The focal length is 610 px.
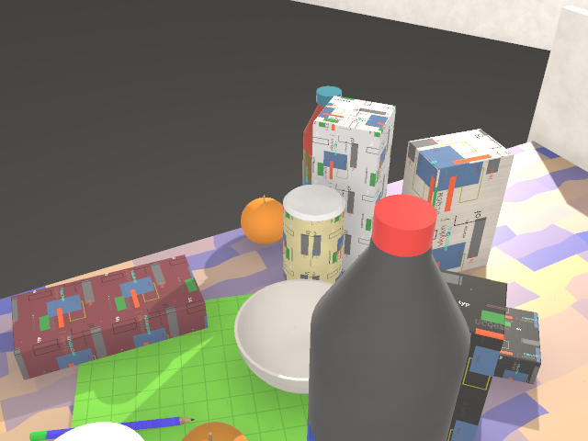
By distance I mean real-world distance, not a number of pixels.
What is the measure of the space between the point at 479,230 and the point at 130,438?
1.511 feet

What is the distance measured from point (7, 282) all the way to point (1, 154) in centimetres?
84.8

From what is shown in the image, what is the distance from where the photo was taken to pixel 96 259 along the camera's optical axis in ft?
6.403

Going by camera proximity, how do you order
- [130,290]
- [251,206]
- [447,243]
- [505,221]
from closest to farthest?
[130,290]
[447,243]
[251,206]
[505,221]

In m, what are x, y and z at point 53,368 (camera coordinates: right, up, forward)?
(-0.237, -0.147, 0.598)

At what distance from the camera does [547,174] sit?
0.914 meters

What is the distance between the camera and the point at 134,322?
1.987ft

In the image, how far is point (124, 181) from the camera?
233.2cm

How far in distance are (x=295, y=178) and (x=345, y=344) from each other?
6.754 ft

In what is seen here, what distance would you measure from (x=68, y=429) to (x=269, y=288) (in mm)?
228

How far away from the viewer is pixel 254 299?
0.615 meters

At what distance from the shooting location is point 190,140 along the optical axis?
2603 mm

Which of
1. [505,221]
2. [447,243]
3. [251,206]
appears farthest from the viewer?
[505,221]

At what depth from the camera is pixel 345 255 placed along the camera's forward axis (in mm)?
712

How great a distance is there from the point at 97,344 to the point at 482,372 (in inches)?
14.65

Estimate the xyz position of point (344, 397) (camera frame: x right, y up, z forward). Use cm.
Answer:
(2.6, -9.3, 31.9)

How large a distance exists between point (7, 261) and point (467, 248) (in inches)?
65.70

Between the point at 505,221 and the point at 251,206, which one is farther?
the point at 505,221

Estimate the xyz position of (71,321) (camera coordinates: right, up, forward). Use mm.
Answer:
(-223, -101, 604)

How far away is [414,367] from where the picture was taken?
0.986 feet

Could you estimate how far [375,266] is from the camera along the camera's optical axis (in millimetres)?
299

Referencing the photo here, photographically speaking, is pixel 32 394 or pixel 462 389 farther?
pixel 32 394

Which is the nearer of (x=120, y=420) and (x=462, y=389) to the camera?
(x=462, y=389)
